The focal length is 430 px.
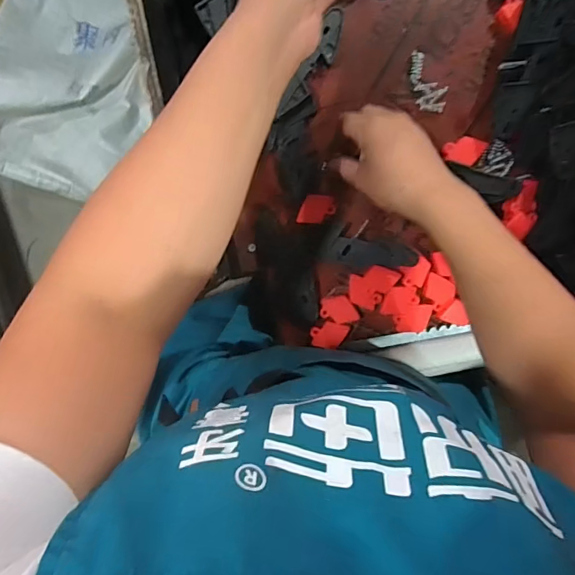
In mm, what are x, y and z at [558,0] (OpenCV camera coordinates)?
(245, -261, 405)

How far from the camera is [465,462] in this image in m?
0.211

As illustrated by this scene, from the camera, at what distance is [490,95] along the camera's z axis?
1.498ft

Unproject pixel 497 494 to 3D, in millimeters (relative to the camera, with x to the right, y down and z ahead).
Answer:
(93, 93, 197)

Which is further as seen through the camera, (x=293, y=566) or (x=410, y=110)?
(x=410, y=110)

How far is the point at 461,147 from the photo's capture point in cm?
45.1

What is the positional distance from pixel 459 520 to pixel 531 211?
364 millimetres

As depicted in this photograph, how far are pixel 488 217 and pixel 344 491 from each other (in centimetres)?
24.5

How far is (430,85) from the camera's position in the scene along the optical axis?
0.448 metres

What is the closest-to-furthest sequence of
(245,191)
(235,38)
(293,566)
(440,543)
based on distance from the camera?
1. (293,566)
2. (440,543)
3. (235,38)
4. (245,191)

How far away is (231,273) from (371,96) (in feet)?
0.783

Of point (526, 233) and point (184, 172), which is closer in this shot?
point (184, 172)

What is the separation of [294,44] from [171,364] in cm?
34.4

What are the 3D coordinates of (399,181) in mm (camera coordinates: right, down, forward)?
(90, -86, 354)

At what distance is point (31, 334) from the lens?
0.236 metres

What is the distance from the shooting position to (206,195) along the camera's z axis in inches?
10.61

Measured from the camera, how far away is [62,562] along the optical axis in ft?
0.498

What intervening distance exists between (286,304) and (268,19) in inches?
11.10

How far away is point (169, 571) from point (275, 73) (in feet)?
0.883

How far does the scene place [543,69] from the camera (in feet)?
1.358

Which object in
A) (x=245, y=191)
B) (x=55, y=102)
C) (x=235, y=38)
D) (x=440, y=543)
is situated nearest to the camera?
(x=440, y=543)

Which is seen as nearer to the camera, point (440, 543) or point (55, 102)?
point (440, 543)

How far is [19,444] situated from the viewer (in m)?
0.193
